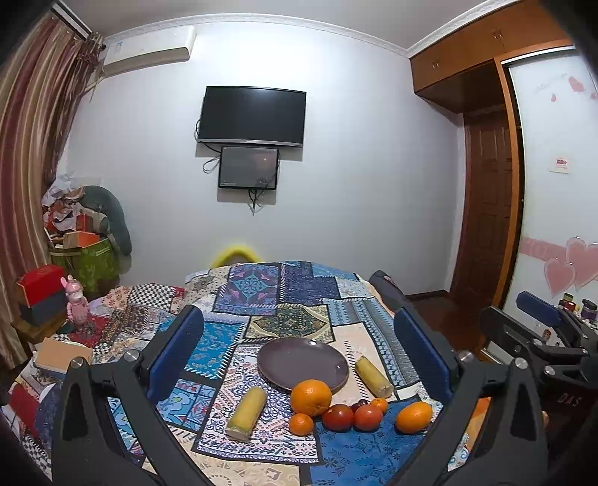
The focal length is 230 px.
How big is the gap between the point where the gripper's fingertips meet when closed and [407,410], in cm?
32.5

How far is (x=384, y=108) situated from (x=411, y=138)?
14.38 inches

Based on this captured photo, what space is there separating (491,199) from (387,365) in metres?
2.045

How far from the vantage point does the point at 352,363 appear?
46.5 cm

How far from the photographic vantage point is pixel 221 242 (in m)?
1.574

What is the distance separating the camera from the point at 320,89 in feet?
4.894

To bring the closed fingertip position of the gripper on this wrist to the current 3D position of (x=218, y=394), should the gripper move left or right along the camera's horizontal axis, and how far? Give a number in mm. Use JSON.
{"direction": "left", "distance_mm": 143}

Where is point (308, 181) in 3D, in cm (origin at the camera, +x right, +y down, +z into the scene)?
(6.3, -43.3, 162.1)

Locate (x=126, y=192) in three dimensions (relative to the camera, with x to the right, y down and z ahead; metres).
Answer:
(-1.296, -0.361, 1.330)

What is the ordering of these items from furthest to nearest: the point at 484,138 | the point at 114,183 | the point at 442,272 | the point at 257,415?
1. the point at 442,272
2. the point at 484,138
3. the point at 114,183
4. the point at 257,415

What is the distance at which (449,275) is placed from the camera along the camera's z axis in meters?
2.093

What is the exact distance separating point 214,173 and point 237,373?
1384 mm

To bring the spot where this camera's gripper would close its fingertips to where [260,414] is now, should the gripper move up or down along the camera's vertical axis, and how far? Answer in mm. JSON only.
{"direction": "down", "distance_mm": 246}

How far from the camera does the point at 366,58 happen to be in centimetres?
149.0

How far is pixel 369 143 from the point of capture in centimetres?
165.8

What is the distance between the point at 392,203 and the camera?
1.800m

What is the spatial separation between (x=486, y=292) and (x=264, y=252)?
2034mm

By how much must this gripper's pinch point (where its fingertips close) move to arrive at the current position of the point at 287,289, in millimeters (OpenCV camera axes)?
(-41, 131, 648)

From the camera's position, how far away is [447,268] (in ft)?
6.929

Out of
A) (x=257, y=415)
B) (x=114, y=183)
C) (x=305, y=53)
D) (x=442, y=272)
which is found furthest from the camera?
(x=442, y=272)

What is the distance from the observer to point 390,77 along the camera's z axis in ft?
5.154

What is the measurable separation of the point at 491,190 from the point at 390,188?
3.442ft

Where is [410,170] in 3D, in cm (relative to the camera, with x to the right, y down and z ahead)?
(96.0, -61.5, 177.9)

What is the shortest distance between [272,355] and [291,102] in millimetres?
1557

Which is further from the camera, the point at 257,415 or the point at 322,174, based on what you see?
the point at 322,174

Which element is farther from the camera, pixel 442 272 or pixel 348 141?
pixel 442 272

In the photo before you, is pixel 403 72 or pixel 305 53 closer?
pixel 305 53
